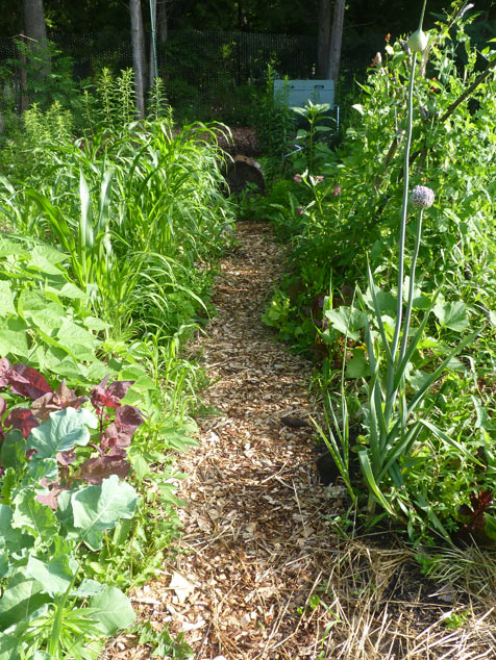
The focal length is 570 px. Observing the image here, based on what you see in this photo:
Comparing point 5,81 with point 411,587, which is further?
point 5,81

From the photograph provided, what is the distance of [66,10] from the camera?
15.9 metres

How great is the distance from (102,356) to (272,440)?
2.32 feet

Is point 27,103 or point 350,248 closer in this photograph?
point 350,248

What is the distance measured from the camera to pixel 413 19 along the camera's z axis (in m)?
15.2

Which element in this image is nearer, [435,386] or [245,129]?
[435,386]

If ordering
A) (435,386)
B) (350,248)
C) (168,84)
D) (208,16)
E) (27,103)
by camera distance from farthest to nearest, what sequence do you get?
(208,16) > (168,84) > (27,103) > (350,248) > (435,386)

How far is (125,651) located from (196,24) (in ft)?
56.0

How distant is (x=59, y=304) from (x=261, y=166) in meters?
4.90

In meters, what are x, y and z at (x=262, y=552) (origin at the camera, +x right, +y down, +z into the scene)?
(0.04, 0.67, 1.69)

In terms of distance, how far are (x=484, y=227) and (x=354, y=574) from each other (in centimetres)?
155

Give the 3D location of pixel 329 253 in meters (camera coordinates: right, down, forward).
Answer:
(0.42, -0.39, 2.95)

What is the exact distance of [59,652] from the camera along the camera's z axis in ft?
3.74

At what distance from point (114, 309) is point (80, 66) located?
12.6 meters

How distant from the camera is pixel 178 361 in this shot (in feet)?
7.89

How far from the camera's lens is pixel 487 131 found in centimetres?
233

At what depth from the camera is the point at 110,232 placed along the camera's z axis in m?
2.68

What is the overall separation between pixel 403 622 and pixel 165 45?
1383cm

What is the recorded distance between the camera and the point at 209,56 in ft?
44.0

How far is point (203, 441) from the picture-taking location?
2.15 metres

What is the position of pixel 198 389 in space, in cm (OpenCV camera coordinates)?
(-21, 26, 243)

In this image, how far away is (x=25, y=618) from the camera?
1023mm

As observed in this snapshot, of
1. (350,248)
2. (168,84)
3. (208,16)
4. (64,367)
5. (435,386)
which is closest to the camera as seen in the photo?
(64,367)
